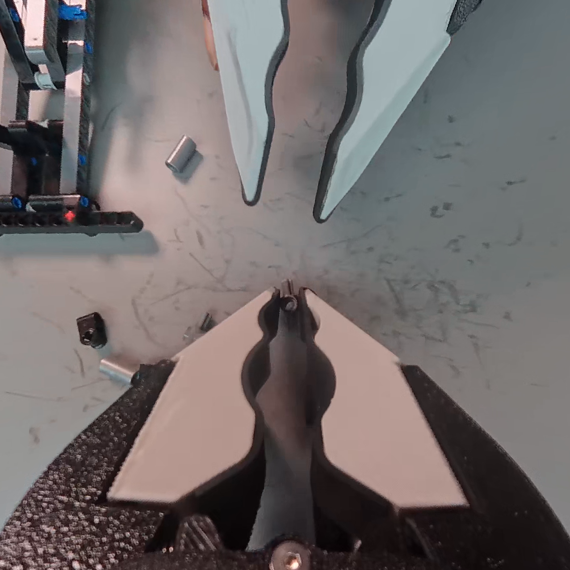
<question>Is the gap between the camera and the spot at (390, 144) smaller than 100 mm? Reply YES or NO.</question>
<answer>NO.</answer>
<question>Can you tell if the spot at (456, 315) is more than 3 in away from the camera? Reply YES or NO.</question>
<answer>YES.</answer>
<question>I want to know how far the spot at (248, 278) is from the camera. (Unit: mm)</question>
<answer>164 mm or so.</answer>
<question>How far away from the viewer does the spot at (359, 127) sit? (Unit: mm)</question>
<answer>122 mm from the camera.</answer>
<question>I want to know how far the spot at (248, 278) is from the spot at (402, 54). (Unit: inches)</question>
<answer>Approximately 3.8 in.</answer>
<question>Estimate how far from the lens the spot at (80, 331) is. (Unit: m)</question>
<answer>Looks like 0.156 m.</answer>
